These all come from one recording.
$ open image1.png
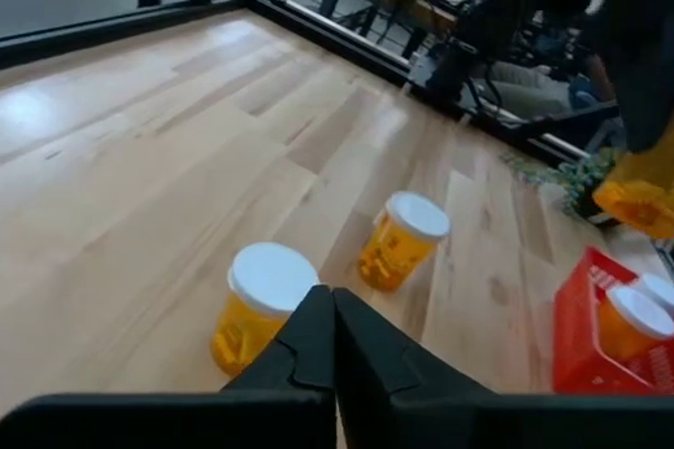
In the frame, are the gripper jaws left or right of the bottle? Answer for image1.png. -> left
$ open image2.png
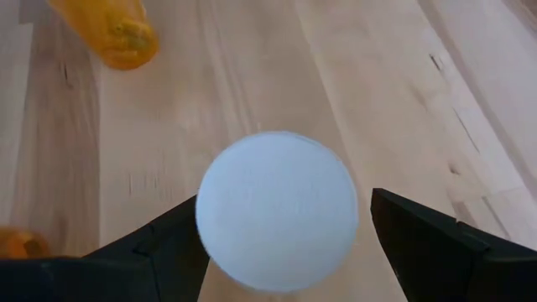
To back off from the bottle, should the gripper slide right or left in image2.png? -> right
